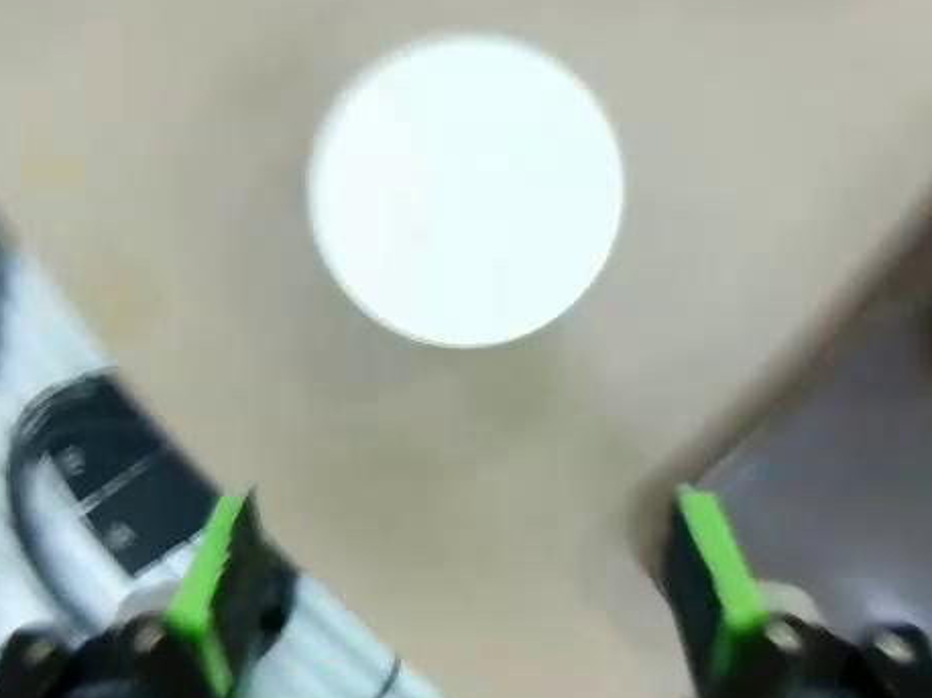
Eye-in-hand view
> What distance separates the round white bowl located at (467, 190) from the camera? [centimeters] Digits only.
27
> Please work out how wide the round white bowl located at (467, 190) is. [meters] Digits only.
0.12
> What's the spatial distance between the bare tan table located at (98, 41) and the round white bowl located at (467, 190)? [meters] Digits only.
0.20
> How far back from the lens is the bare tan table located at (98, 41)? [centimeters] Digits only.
32
